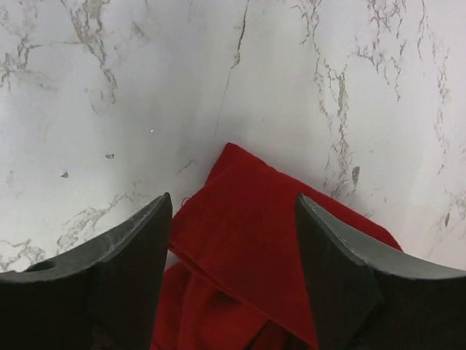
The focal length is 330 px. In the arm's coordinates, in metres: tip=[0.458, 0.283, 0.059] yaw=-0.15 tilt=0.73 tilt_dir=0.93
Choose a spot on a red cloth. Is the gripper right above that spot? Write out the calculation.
Red cloth: pixel (231, 233)
Going straight down, the gripper lands at: (213, 188)
Gap right in the image ≈ 0.004 m
Gap up in the image ≈ -0.021 m
Image right, in the arm's axes = (cos(yaw), sin(yaw)) = (cos(-0.15), sin(-0.15)) = (0.989, -0.149)
Image up, in the arm's axes = (-sin(yaw), cos(yaw)) = (0.149, 0.989)
Move = gap right × image right + gap up × image up = 0.004 × (0.989, -0.149) + (-0.021) × (0.149, 0.989) = (0.001, -0.021) m
Goal = tip + move = (0.458, 0.283) + (0.001, -0.021) = (0.459, 0.262) m
Length of the move = √(0.001² + (-0.021)²) = 0.021 m
Lined up (within 0.02 m)? 0.021 ≥ 0.02, so no
